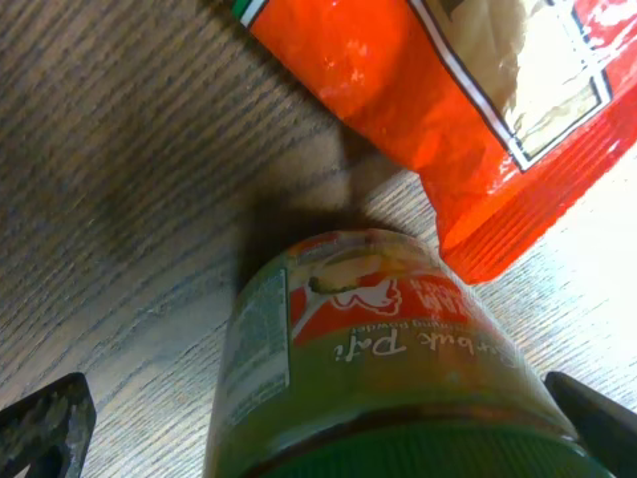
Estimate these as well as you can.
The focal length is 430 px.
Which one is less deep in the scene, the green-lidded jar @ (362, 360) or point (47, 368)? Reply in plain English. Of the green-lidded jar @ (362, 360) and point (47, 368), the camera is closer to the green-lidded jar @ (362, 360).
Give the 3D distance separating the orange pasta bag @ (482, 93) and the green-lidded jar @ (362, 360). [m] Roughly is fine. Reply in plain English. Straight-line distance, the orange pasta bag @ (482, 93) to the green-lidded jar @ (362, 360): 0.04 meters.
Point (65, 247) and point (404, 321): which one is nearer to the camera? Reply in plain English. Looking at point (65, 247) and point (404, 321), what sits nearer the lens is point (404, 321).
distance from camera to the orange pasta bag @ (482, 93)? [m] Roughly is fine. Reply in plain English. From the viewpoint of this photo, the orange pasta bag @ (482, 93) is 0.07 meters away.
Depth check: which is nearer the camera, point (44, 146) or point (515, 90)? Reply in plain English. Between point (44, 146) and point (515, 90), the one more in the foreground is point (515, 90).
